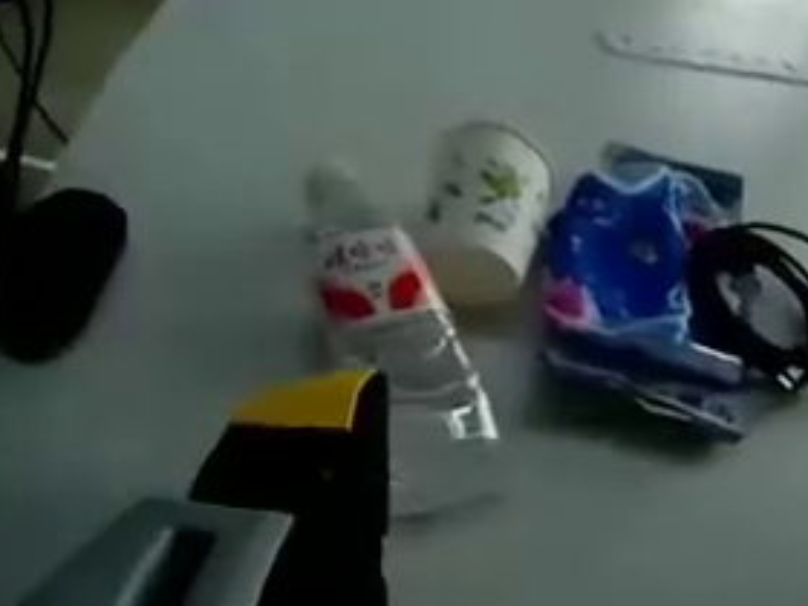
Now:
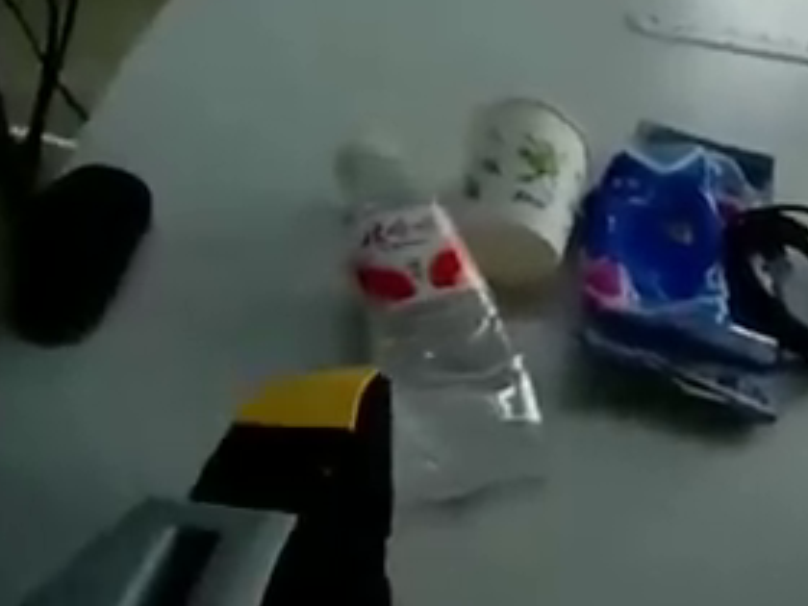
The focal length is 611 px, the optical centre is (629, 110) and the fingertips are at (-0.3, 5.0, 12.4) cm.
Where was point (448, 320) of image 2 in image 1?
[405, 340]
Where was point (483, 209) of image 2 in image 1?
[443, 231]
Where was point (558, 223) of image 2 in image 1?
[519, 244]
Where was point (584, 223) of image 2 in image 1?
[548, 244]
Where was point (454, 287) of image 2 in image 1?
[412, 308]
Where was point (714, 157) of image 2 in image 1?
[679, 177]
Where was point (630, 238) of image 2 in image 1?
[595, 258]
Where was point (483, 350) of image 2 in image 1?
[439, 369]
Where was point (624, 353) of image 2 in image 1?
[586, 372]
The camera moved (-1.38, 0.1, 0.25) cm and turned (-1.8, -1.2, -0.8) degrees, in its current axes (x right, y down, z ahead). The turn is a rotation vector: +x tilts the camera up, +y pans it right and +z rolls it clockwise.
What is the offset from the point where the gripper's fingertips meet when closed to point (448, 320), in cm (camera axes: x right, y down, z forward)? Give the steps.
Match in image 1: (405, 340)
Lens distortion: too large to triangulate
Estimated depth ≈ 20.8 cm
Right of the camera ≈ -6.7 cm
Down from the camera ≈ 7.7 cm
Offset = (right, down, depth) − fingertips = (-6.7, 7.7, 20.8) − (-0.3, 5.0, 12.4) = (-6.4, 2.7, 8.4) cm
Would closing now pinch that exact spot? no
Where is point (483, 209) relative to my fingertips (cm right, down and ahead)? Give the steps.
Match in image 1: (443, 231)
Lens distortion: too large to triangulate
Estimated depth ≈ 26.7 cm
Right of the camera ≈ -6.6 cm
Down from the camera ≈ 4.4 cm
Offset = (right, down, depth) − fingertips = (-6.6, 4.4, 26.7) − (-0.3, 5.0, 12.4) = (-6.3, -0.6, 14.3) cm
Would closing now pinch that exact spot? no
